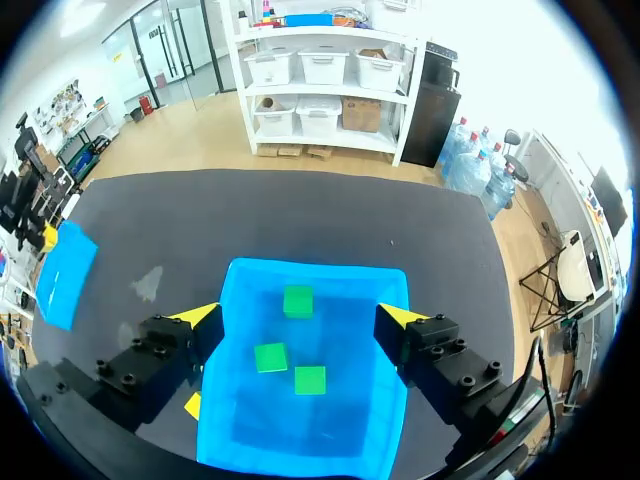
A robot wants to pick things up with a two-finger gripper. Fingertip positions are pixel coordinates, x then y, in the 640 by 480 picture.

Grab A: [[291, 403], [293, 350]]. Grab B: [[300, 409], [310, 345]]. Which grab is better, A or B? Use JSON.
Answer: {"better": "B", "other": "blocked"}

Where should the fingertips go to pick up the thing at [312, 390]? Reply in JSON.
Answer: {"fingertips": [[306, 346], [314, 409]]}

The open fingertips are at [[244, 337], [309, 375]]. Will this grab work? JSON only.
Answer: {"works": false, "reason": "blocked"}

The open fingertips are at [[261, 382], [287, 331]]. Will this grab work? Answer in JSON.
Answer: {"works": true}

